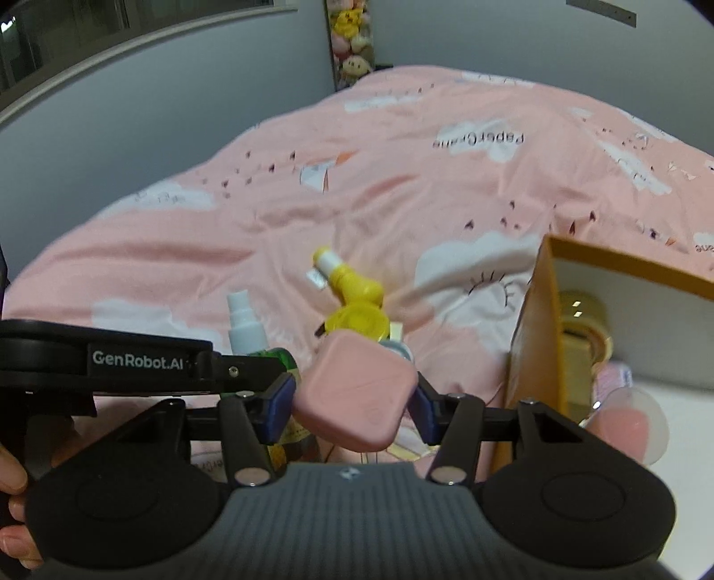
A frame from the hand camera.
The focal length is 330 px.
Depth check: is the open yellow-orange box at (557, 321) in front of the pink bottle at (354, 394) from the camera's point of view?
A. Yes
B. No
Answer: B.
Measure the open yellow-orange box at (557, 321) to the pink bottle at (354, 394), straight line.
A. 19 centimeters
B. 11 centimeters
Answer: B.
Guess how far the point at (358, 485) is from the lens.
A. 17 centimeters
B. 5 centimeters
C. 8 centimeters
D. 12 centimeters
Answer: B.
Depth estimate for the point at (312, 170), please.
A. 81 centimeters
B. 51 centimeters
Answer: B.
In this photo, does the point at (547, 60) lie less than 90 centimeters from the point the shot was taken from?
A. Yes
B. No
Answer: B.
